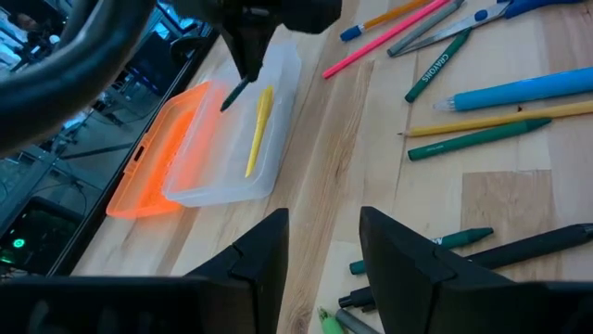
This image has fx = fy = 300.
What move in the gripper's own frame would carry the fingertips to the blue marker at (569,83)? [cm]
right 15.9, then up 4.3, then forward 9.7
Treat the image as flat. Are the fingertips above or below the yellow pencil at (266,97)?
below
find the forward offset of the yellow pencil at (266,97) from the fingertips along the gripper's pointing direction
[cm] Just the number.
28.3
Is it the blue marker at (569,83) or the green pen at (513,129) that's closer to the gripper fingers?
green pen
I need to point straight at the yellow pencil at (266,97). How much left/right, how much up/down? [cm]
left 5.1, then up 1.3
